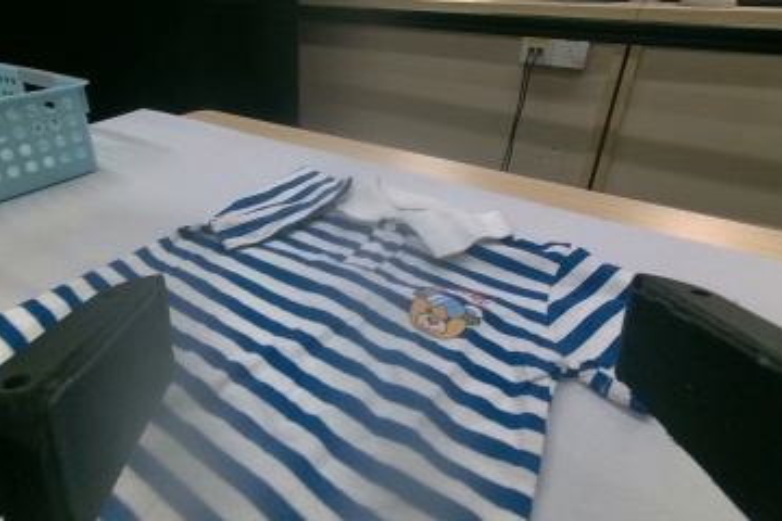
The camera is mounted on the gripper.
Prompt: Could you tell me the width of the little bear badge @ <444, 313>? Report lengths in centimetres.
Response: 3.3 cm.

